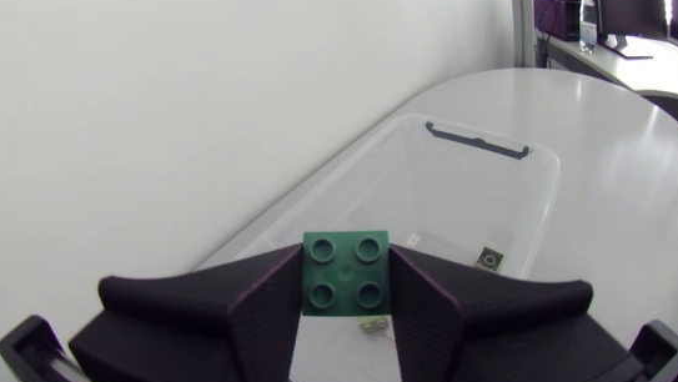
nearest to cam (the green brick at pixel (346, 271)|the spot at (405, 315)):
The spot at (405, 315).
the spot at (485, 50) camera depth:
98 centimetres.
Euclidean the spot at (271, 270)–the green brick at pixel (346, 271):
4 centimetres.
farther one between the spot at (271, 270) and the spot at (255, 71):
The spot at (255, 71).
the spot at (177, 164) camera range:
39 centimetres.
